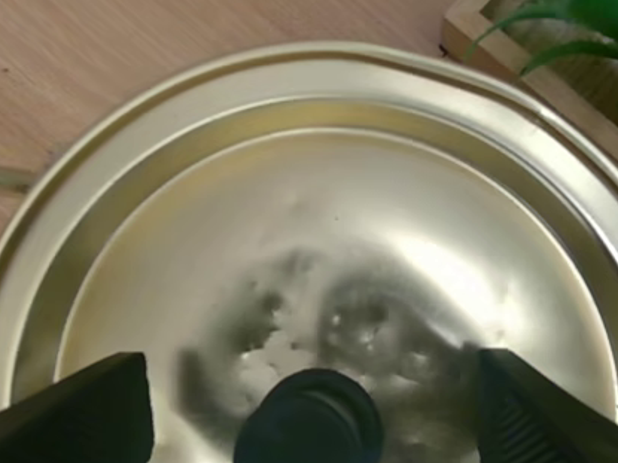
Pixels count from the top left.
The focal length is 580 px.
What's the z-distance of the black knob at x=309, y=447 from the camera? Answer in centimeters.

10.1 centimeters.

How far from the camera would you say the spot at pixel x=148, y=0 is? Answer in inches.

8.8 inches.

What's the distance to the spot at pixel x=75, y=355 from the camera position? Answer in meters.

0.142 meters.

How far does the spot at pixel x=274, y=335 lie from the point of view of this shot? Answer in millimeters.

130 millimeters.

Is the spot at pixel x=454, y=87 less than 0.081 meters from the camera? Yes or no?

No.

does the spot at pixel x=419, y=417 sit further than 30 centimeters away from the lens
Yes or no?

No.

